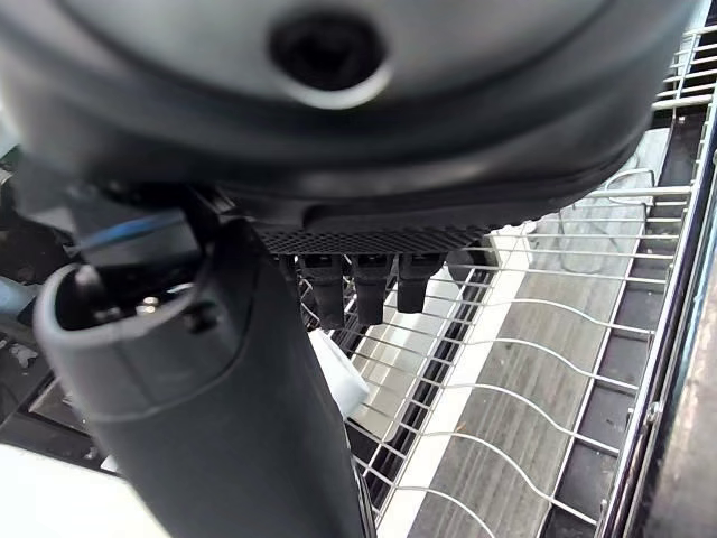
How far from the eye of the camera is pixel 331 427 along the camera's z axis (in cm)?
7.4

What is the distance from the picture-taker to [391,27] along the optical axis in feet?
0.13

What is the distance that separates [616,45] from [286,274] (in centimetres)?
9.7

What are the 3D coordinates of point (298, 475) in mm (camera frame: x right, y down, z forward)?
(-11, 37, 64)

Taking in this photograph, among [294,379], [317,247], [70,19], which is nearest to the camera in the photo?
[70,19]

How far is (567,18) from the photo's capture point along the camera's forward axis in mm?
41

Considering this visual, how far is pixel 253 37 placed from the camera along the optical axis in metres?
0.04

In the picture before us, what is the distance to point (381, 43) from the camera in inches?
1.65

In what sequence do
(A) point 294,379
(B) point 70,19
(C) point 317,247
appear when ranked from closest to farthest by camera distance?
(B) point 70,19 < (A) point 294,379 < (C) point 317,247

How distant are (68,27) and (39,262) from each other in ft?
0.57

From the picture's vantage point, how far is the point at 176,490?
0.177 ft

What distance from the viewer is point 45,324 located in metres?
0.05

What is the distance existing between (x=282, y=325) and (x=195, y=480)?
0.03 metres

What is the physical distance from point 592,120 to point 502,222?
0.02m

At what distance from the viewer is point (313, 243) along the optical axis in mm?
96

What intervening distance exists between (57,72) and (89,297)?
0.099 feet

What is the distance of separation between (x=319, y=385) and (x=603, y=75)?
0.231ft

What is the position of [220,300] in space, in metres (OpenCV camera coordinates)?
(-0.020, 0.003, 0.050)

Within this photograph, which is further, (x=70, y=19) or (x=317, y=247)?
(x=317, y=247)

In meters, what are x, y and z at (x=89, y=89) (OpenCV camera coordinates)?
(-0.033, -0.024, 0.041)

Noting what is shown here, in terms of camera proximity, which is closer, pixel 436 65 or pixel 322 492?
pixel 436 65

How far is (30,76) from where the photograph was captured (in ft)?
0.13

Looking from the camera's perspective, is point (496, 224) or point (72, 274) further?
point (496, 224)
